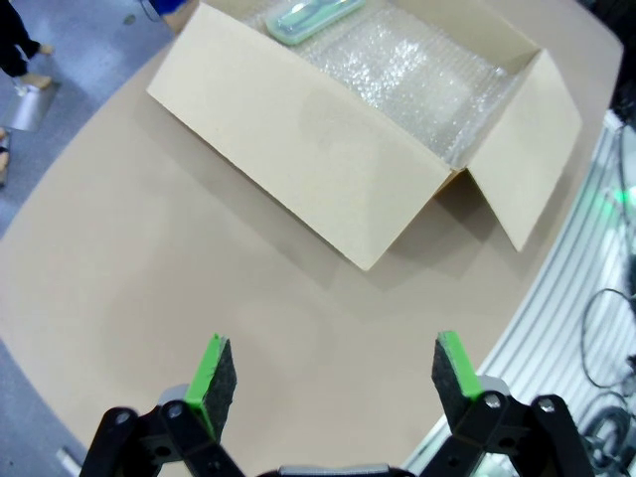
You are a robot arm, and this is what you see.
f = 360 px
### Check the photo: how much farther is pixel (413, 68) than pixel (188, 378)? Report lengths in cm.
7.6 cm.

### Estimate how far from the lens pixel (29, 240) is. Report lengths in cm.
37.5 cm.

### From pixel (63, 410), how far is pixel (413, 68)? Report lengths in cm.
64.3 cm.

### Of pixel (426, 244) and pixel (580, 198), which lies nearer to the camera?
Pixel (426, 244).

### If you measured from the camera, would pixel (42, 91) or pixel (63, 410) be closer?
Pixel (63, 410).

